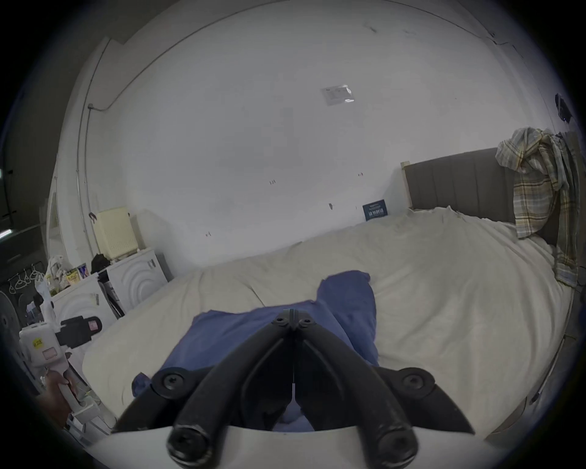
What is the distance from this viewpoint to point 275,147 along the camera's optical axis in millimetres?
1126

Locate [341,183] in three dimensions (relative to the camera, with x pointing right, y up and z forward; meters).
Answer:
(0.340, 0.354, 1.146)

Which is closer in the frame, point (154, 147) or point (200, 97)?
point (200, 97)

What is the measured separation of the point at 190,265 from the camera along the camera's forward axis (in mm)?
1396

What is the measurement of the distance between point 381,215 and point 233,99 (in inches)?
57.45

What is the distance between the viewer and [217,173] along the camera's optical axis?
1.196 m

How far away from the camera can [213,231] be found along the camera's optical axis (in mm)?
1300

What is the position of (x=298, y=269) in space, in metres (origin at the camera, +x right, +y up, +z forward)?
(0.024, -0.148, 0.732)

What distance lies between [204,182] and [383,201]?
1365 mm

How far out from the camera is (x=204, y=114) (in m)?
1.087

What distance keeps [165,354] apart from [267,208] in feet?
3.461

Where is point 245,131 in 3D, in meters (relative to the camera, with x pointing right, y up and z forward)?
(-0.353, 0.765, 1.111)

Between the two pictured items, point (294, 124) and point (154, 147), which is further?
point (154, 147)

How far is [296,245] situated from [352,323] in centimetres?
81.2

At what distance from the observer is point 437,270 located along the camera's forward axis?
367 mm

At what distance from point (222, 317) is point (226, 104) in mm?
1458

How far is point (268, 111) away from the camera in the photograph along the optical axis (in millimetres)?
1064

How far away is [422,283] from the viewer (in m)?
0.362

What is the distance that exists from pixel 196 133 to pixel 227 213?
0.740 meters

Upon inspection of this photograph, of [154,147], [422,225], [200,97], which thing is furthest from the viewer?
[154,147]

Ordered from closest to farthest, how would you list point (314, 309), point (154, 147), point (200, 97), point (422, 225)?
1. point (314, 309)
2. point (422, 225)
3. point (200, 97)
4. point (154, 147)

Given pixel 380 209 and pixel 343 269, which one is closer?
pixel 343 269

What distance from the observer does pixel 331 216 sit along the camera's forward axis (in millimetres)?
1200
